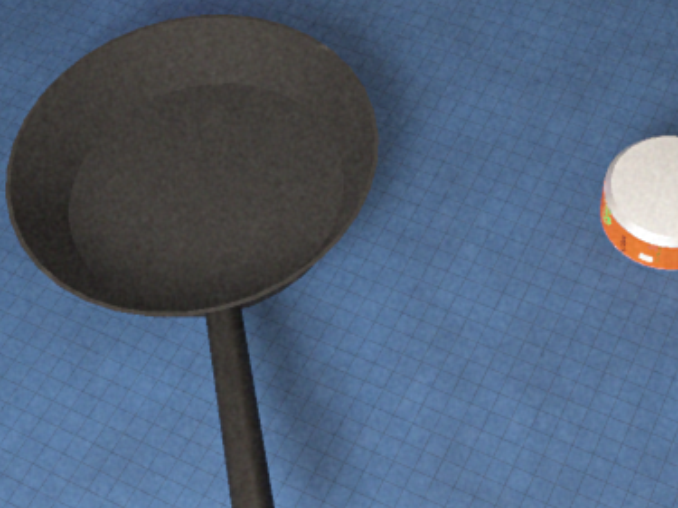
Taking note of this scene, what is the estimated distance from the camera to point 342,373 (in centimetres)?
67.0

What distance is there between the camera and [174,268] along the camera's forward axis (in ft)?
2.361

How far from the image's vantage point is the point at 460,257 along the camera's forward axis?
704 mm

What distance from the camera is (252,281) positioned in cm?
70.8

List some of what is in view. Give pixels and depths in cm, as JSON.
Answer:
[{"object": "can", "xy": [669, 201], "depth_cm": 66.7}, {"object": "pan", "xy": [197, 197], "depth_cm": 74.8}]

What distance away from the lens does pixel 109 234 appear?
0.740 meters

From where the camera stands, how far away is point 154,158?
0.770 m

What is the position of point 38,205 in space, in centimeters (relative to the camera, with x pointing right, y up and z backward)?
(-19.4, 3.1, -73.2)

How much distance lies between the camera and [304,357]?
679mm

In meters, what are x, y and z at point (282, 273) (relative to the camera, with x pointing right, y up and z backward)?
(-0.036, -0.013, -0.708)

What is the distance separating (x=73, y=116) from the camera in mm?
770
